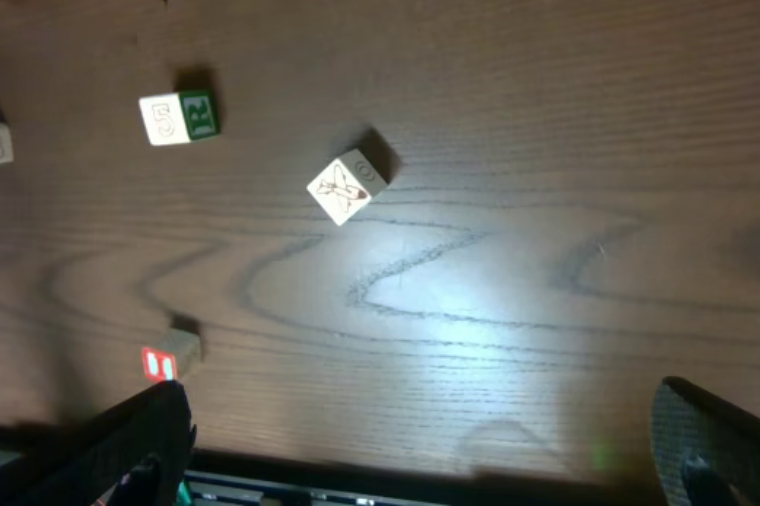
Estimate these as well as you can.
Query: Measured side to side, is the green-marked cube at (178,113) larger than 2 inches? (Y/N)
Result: N
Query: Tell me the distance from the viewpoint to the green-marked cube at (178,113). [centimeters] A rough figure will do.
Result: Maybe 28 centimeters.
